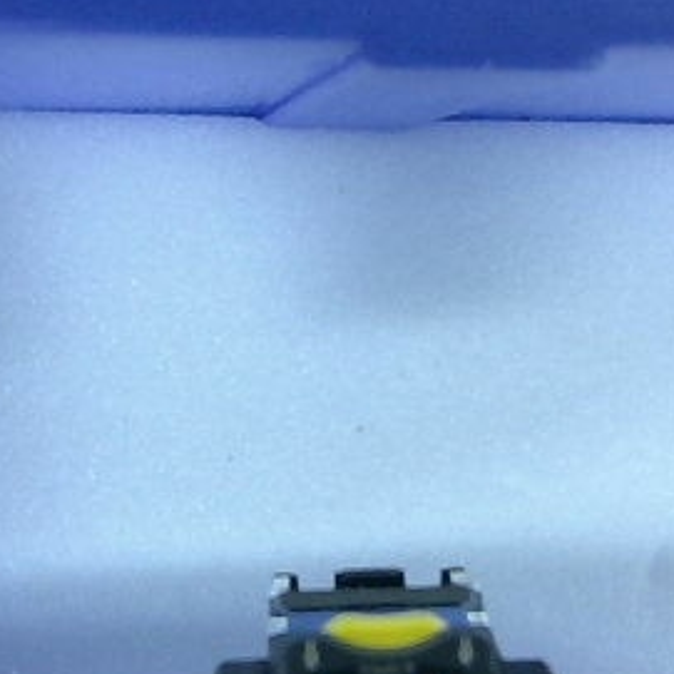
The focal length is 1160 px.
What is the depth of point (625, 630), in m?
0.272
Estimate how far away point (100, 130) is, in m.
0.246
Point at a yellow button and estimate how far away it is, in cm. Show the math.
Position in the image: (366, 630)
Edge pixels: (324, 631), (443, 631)
Apparent size = 443 - 324 = 119 px
True size ~ 1.6 cm
Distance = focal length * true size / apparent size = 1160 * 1.6 / 119 = 15.6 cm
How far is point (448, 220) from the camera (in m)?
0.258
